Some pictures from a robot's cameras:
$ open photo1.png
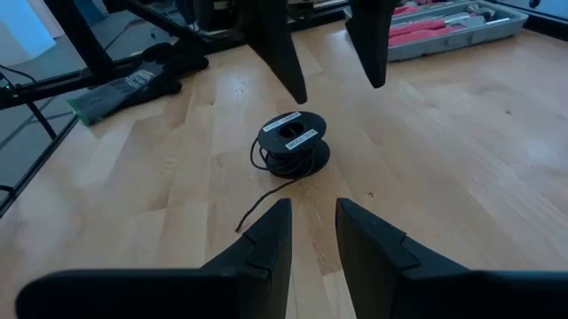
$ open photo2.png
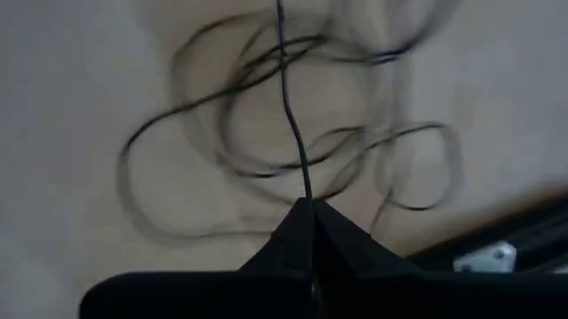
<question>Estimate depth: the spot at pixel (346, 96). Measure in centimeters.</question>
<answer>Its depth is about 17.5 centimeters.</answer>
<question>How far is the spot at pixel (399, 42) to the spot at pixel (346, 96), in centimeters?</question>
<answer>Best guess: 4.2 centimeters.</answer>
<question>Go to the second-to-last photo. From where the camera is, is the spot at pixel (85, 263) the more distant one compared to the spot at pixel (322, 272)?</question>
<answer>yes</answer>
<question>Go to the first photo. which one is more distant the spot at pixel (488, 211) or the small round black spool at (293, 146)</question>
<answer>The small round black spool at (293, 146), I'd say.</answer>
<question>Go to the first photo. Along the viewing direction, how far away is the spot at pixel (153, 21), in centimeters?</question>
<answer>About 58.9 centimeters.</answer>
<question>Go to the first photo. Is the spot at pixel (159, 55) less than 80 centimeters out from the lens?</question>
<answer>yes</answer>
